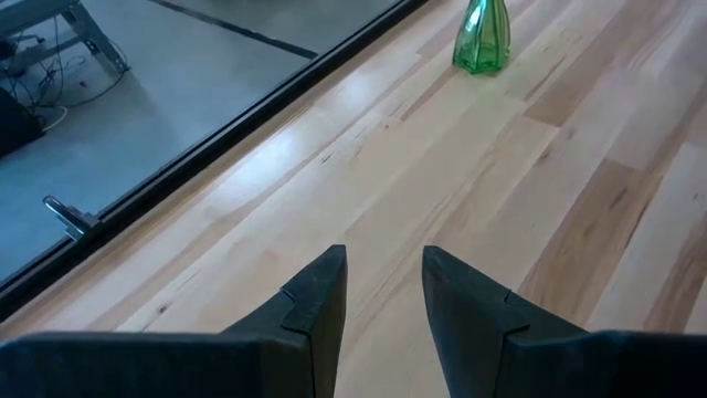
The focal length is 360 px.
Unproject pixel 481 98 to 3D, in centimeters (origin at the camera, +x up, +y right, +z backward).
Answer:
(11.4, 13.8, -39.2)

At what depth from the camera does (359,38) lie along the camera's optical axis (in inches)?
19.59

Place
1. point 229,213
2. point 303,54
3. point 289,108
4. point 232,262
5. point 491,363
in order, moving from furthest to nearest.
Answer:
point 303,54
point 289,108
point 229,213
point 232,262
point 491,363

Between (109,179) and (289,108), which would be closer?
(289,108)

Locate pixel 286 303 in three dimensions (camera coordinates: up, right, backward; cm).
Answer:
(-1.9, -1.3, -6.9)

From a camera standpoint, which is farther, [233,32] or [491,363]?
[233,32]

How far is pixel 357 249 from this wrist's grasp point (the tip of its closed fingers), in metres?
0.19

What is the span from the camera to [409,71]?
45.0cm

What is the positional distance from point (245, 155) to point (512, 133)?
28.3 cm

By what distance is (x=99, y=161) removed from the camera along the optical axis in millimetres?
1998

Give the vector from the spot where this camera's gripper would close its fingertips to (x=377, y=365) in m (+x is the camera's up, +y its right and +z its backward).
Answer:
(-0.091, 0.004, -0.132)

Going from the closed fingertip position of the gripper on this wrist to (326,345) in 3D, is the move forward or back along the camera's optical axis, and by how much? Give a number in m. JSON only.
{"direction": "back", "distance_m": 0.039}

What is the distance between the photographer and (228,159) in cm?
40.4

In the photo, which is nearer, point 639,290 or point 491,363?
point 491,363

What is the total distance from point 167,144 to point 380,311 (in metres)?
2.07

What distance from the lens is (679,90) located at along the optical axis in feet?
1.14

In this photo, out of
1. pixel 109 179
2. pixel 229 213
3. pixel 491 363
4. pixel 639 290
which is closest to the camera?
pixel 491 363

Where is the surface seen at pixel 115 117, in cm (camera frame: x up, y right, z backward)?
(54.2, -153.8, -226.9)

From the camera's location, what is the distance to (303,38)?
249.8 cm

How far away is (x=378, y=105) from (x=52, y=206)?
34.8 centimetres

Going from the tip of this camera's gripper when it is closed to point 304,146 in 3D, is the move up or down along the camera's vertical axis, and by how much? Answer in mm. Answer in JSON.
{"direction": "up", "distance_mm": 81}

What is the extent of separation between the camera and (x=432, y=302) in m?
0.10

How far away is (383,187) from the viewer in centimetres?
33.8

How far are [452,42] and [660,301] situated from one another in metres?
0.38

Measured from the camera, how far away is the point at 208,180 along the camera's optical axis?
387mm

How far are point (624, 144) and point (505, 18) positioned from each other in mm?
183

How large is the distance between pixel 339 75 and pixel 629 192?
13.53 inches
